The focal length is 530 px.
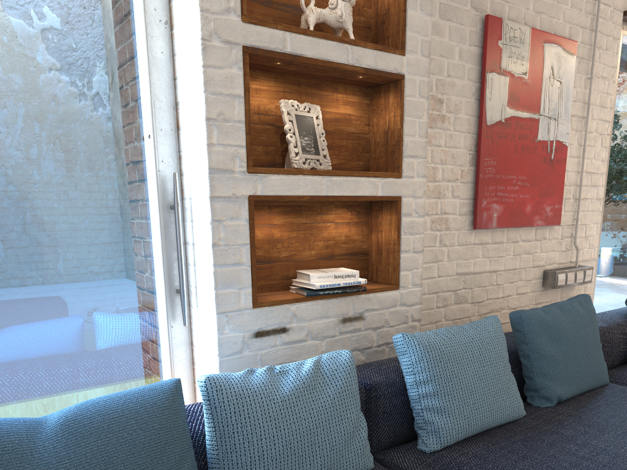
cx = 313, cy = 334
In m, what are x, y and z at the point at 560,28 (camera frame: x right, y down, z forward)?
(1.28, -1.58, 2.76)

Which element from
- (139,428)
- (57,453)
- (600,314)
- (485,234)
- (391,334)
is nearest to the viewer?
(57,453)

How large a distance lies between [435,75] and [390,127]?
1.54 feet

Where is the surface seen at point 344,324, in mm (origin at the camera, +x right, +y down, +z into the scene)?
(119, -38, 2053)

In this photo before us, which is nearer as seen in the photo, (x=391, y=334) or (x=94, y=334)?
(x=94, y=334)

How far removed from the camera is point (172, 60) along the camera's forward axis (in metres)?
1.71

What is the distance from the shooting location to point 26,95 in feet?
5.10

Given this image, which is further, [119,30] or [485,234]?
[485,234]

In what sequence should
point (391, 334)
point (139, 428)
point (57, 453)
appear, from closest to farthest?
point (57, 453) → point (139, 428) → point (391, 334)

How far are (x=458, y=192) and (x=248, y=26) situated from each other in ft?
4.28

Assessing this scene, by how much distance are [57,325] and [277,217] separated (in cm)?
85

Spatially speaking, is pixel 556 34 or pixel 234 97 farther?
pixel 556 34

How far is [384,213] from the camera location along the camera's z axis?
7.13ft

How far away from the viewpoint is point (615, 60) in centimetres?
310

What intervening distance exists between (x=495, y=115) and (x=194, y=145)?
158cm

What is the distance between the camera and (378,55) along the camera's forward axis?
192 cm

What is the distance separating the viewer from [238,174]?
1.69 metres

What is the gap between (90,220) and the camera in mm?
1717

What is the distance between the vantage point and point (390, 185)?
2.06m

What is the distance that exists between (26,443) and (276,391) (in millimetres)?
620

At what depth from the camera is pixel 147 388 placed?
4.39 feet

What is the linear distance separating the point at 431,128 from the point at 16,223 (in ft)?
5.62

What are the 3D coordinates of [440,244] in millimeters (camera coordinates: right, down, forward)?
(603, -428, 2535)
